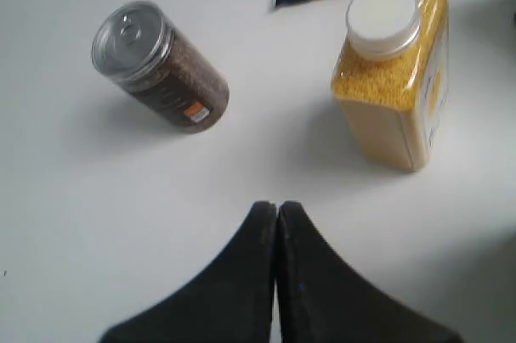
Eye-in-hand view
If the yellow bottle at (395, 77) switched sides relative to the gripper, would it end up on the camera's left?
yes
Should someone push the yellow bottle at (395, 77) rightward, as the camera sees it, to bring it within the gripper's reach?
no
